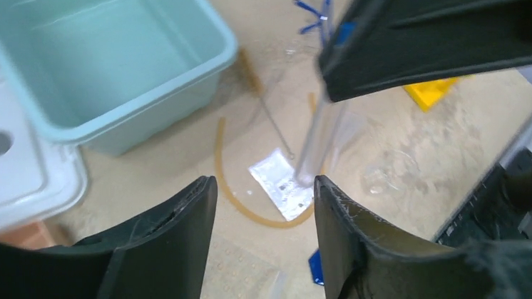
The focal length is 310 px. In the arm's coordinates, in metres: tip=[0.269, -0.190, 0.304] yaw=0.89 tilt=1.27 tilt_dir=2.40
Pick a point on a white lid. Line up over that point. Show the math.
White lid: pixel (29, 170)
Where the gripper would land: (228, 238)
Error right in the image ≈ -0.247 m
Error up in the image ≈ 0.069 m
Image right, in the arm's axes = (cos(yaw), sin(yaw)) = (cos(0.89), sin(0.89)) = (0.629, 0.777)
Image up, in the arm's axes = (-sin(yaw), cos(yaw)) = (-0.777, 0.629)
Move = error right * image right + error up * image up = -0.247 * (0.629, 0.777) + 0.069 * (-0.777, 0.629) = (-0.209, -0.149) m
Target = tip + move = (0.269, -0.190) + (-0.209, -0.149) = (0.060, -0.339) m
Length of the move = sqrt((-0.209)^2 + (-0.149)^2) = 0.257 m
Already lined up (within 0.02 m)? 0.257 >= 0.02, so no
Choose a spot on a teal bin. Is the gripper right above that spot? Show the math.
Teal bin: pixel (106, 38)
Where the gripper would land: (228, 238)
Error right in the image ≈ -0.207 m
Error up in the image ≈ 0.280 m
Image right, in the arm's axes = (cos(yaw), sin(yaw)) = (cos(0.89), sin(0.89)) = (0.629, 0.777)
Image up, in the arm's axes = (-sin(yaw), cos(yaw)) = (-0.777, 0.629)
Move = error right * image right + error up * image up = -0.207 * (0.629, 0.777) + 0.280 * (-0.777, 0.629) = (-0.348, 0.015) m
Target = tip + move = (0.269, -0.190) + (-0.348, 0.015) = (-0.079, -0.175) m
Length of the move = sqrt((-0.348)^2 + 0.015^2) = 0.348 m
Lined up (within 0.02 m)? 0.348 >= 0.02, so no
